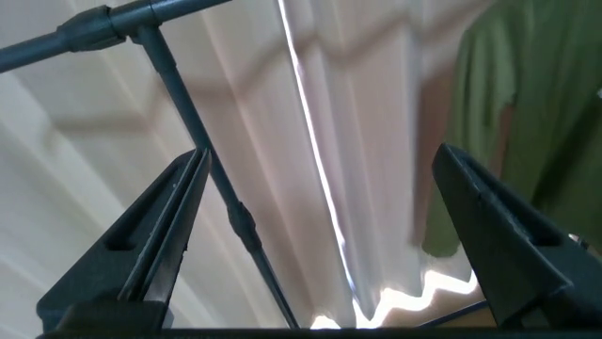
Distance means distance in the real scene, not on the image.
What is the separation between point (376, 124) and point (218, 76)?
1.114ft

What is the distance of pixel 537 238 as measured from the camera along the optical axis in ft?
0.342

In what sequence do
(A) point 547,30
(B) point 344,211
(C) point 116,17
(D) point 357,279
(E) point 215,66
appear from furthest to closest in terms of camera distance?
(D) point 357,279
(B) point 344,211
(E) point 215,66
(A) point 547,30
(C) point 116,17

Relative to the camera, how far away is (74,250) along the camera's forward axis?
0.650 metres

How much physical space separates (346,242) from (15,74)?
73.8cm

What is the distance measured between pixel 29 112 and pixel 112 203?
0.665 ft

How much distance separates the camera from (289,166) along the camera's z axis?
0.666 metres

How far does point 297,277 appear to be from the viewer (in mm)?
956

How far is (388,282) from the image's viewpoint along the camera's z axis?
3.570ft

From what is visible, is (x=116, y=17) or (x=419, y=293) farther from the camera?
(x=419, y=293)

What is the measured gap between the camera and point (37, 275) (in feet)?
2.144

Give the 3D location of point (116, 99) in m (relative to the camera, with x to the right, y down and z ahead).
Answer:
(-0.306, -0.113, 0.515)

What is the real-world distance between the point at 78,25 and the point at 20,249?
55.4cm

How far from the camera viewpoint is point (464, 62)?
0.444 m

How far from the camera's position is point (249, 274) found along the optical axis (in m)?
0.840

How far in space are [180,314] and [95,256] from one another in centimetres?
89.3

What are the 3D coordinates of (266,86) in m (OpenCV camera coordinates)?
(-0.056, -0.142, 0.543)

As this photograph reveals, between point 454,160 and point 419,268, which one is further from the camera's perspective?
point 419,268

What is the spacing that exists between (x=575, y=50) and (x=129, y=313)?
1.663 feet

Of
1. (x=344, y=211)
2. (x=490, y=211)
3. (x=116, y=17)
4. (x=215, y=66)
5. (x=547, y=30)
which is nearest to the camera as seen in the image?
(x=490, y=211)

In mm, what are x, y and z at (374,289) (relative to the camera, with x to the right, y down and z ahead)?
(261, 421, 1049)

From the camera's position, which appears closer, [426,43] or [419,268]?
[426,43]

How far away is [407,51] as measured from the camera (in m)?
0.559
